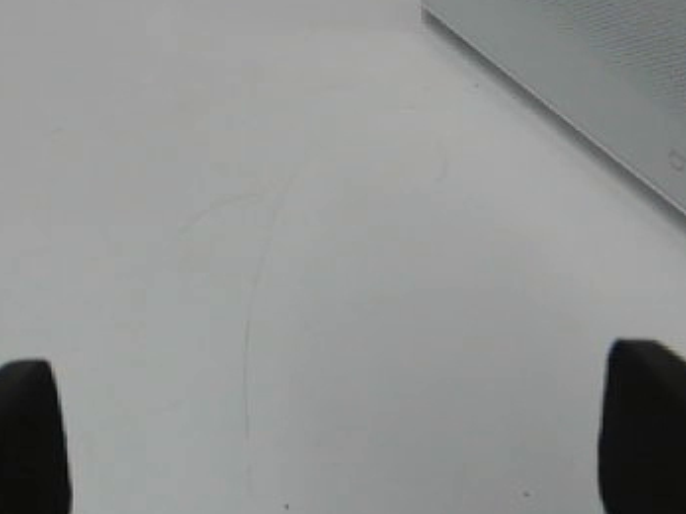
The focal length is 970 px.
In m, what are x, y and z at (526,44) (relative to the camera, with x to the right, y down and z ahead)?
(0.089, -0.103, 0.469)

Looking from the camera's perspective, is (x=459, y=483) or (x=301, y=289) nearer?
(x=459, y=483)

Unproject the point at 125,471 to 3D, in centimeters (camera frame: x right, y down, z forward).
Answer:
(-8.4, 8.3, 38.4)

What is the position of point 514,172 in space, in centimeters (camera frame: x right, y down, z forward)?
(8.2, -4.0, 46.6)

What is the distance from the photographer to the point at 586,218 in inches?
17.58

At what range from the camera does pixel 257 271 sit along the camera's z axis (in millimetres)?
439

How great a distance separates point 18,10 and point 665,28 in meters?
0.369

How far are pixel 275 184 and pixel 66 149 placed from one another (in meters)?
0.112

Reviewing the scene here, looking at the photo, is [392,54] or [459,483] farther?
[392,54]

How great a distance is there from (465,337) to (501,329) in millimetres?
16

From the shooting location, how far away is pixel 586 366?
401mm

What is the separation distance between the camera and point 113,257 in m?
0.449

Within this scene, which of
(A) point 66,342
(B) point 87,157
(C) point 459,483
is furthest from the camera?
(B) point 87,157

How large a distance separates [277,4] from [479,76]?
0.421 ft

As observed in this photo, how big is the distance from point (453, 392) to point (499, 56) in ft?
0.614

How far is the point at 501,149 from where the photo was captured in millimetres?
476

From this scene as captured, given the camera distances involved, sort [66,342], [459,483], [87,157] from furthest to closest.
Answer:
[87,157]
[66,342]
[459,483]

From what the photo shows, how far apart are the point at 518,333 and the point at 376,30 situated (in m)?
0.207

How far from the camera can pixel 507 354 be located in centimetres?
40.6

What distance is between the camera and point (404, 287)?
16.89 inches

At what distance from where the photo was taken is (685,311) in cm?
41.4

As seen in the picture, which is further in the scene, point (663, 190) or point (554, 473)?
point (663, 190)

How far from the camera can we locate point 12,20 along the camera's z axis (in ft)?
1.835
